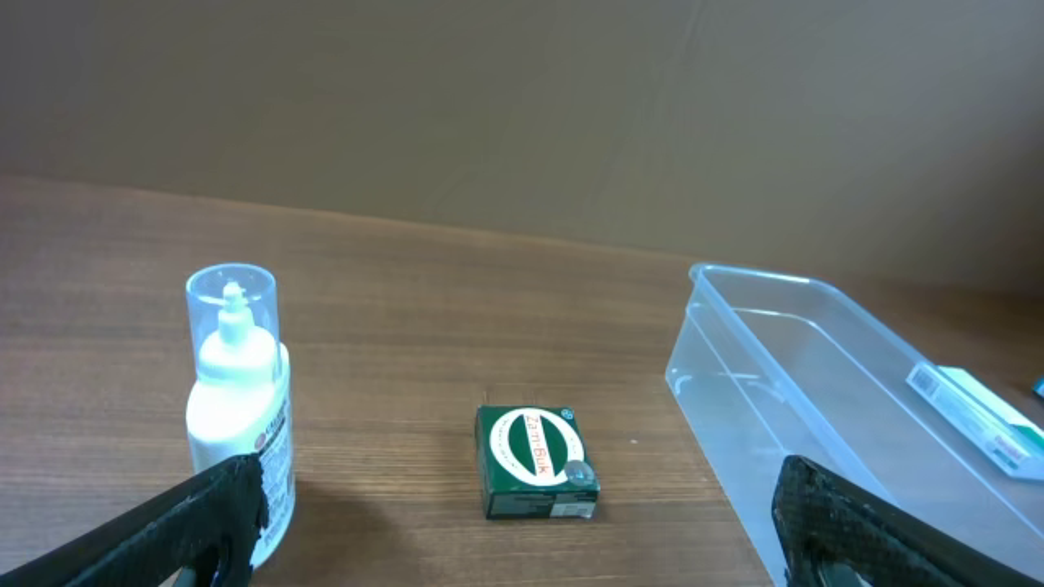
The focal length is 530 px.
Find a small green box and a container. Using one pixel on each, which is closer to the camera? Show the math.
Small green box: pixel (539, 480), depth ≈ 28.7 cm
Container: pixel (836, 367), depth ≈ 41.1 cm
Compare the depths: 28.7 < 41.1
Answer: small green box
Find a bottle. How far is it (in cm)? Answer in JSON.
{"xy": [240, 410], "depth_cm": 19.5}
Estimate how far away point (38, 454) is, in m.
0.266
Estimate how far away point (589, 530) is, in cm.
29.3
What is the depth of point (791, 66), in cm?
58.1
